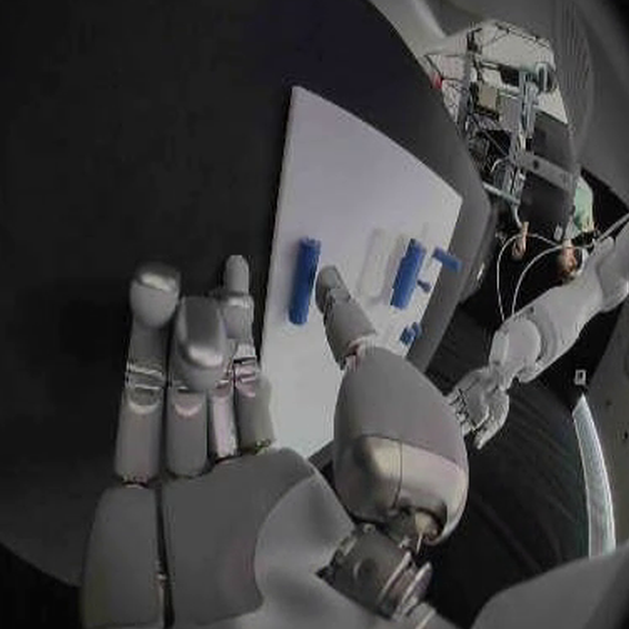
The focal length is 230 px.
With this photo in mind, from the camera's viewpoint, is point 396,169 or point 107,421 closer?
point 107,421

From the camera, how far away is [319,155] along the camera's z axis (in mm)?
136

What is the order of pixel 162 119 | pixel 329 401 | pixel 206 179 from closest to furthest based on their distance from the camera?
pixel 162 119
pixel 206 179
pixel 329 401

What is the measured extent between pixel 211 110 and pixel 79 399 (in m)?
0.17

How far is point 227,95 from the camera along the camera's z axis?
3.48 inches

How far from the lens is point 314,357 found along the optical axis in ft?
0.74

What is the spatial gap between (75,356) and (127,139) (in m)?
0.11

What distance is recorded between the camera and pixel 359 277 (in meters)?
0.22

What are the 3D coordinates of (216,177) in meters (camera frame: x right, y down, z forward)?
(-0.051, -0.061, 0.104)

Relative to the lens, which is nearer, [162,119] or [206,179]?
[162,119]

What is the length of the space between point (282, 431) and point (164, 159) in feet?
0.81

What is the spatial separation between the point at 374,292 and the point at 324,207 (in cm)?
12.3

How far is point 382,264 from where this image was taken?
0.793ft

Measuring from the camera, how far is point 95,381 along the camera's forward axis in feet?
0.31

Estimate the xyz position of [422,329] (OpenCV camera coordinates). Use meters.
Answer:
(0.262, 0.027, 0.509)

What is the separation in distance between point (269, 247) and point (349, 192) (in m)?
0.07

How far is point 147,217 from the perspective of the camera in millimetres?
88

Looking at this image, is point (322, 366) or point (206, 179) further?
point (322, 366)

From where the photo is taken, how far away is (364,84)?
135 mm

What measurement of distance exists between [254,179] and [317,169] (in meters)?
0.04

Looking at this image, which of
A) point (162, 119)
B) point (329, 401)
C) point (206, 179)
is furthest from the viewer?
point (329, 401)

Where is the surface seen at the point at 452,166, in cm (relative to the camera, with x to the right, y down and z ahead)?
(21.7, -17.8, 28.3)

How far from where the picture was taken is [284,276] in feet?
0.52
